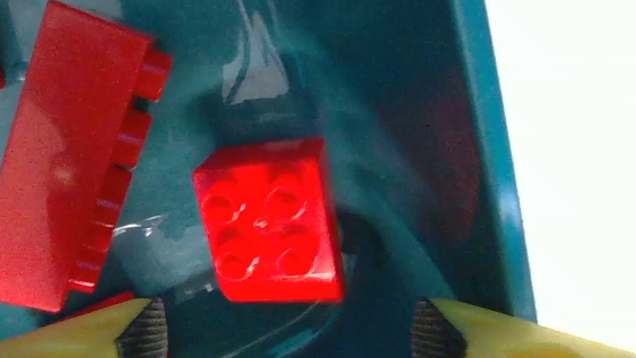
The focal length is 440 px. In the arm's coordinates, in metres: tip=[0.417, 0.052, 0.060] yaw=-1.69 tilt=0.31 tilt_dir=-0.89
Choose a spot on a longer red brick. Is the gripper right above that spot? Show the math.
Longer red brick: at (61, 158)
Where the gripper would land: (271, 274)
Gap right in the image ≈ -0.043 m
Gap up in the image ≈ 0.035 m
Image right, in the arm's axes = (cos(yaw), sin(yaw)) = (cos(-1.69), sin(-1.69)) = (-0.119, -0.993)
Image up, in the arm's axes = (-sin(yaw), cos(yaw)) = (0.993, -0.119)
Move = gap right × image right + gap up × image up = -0.043 × (-0.119, -0.993) + 0.035 × (0.993, -0.119) = (0.040, 0.039) m
New position = tip + move = (0.417, 0.052) + (0.040, 0.039) = (0.457, 0.091) m
Distance to move = √(0.040² + 0.039²) = 0.056 m
Lined up (within 0.02 m)? 0.056 ≥ 0.02, so no
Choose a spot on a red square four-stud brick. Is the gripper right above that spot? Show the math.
Red square four-stud brick: at (271, 235)
Where the gripper would land: (271, 274)
Gap right in the image ≈ 0.001 m
Gap up in the image ≈ 0.010 m
Image right, in the arm's axes = (cos(yaw), sin(yaw)) = (cos(-1.69), sin(-1.69)) = (-0.119, -0.993)
Image up, in the arm's axes = (-sin(yaw), cos(yaw)) = (0.993, -0.119)
Move = gap right × image right + gap up × image up = 0.001 × (-0.119, -0.993) + 0.010 × (0.993, -0.119) = (0.010, -0.002) m
New position = tip + move = (0.417, 0.052) + (0.010, -0.002) = (0.427, 0.050) m
Distance to move = √(0.010² + (-0.002)²) = 0.010 m
Lined up (within 0.02 m)? 0.010 < 0.02, so yes
